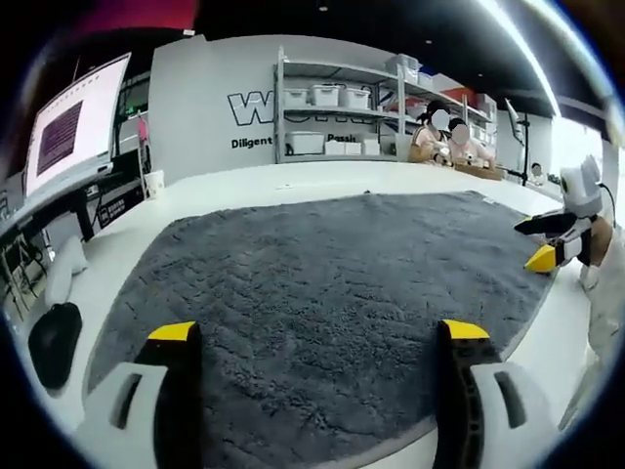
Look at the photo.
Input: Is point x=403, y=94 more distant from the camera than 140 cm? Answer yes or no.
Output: yes
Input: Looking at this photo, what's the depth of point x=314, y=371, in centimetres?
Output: roughly 9 cm
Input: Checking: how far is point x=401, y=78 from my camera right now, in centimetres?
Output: roughly 193 cm
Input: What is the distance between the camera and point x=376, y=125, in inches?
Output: roughly 108 in
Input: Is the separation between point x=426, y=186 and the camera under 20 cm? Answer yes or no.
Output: no
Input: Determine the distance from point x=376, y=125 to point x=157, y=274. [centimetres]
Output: roughly 329 cm
